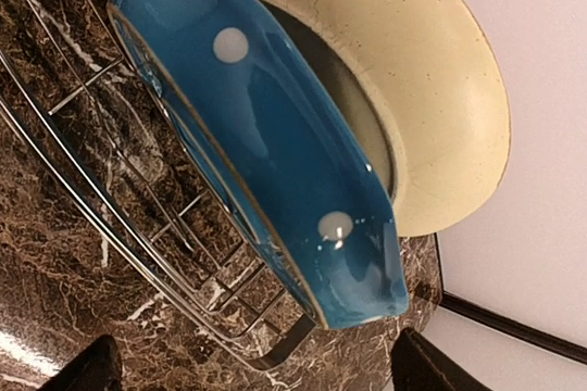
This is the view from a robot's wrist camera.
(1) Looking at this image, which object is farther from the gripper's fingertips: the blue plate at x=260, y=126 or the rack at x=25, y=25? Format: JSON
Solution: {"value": "rack"}
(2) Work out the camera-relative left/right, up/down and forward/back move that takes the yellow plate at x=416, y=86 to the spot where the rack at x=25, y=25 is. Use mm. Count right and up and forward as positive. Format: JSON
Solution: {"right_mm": -186, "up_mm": 57, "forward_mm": 79}
